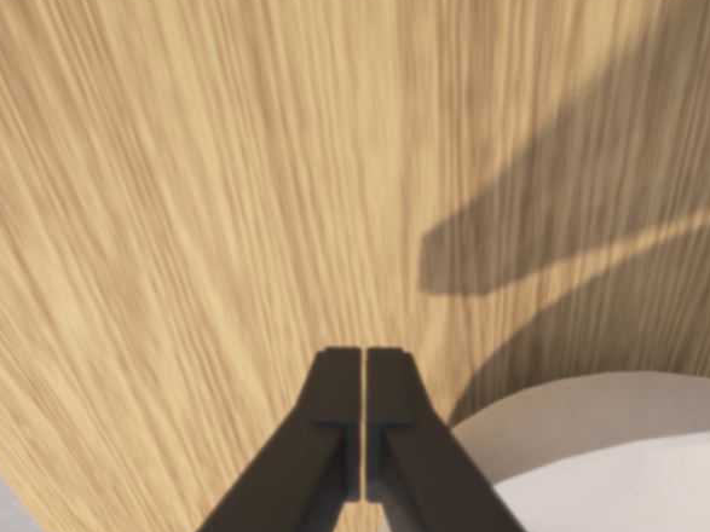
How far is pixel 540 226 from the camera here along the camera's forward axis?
102mm

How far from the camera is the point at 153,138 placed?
9.7 cm

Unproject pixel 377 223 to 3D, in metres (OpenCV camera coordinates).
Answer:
(0.006, -0.012, 0.104)

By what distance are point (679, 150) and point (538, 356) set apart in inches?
2.59

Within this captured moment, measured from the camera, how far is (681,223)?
101mm

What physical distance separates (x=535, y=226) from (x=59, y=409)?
0.168 metres

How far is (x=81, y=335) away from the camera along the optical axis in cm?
12.3

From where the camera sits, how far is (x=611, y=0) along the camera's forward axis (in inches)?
3.21

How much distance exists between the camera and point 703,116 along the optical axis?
0.090 m

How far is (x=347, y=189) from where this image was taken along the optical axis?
0.100 metres

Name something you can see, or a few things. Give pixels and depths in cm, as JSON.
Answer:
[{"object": "bowl", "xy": [619, 492], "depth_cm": 13.9}]

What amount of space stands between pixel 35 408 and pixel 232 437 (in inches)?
2.76

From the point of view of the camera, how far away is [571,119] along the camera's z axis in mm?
91

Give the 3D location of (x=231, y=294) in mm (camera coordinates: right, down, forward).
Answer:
(-37, 8, 115)

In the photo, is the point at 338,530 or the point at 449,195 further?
the point at 338,530

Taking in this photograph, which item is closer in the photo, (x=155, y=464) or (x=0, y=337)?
(x=0, y=337)

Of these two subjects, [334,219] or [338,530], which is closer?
[334,219]

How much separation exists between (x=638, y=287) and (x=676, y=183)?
3.0 centimetres
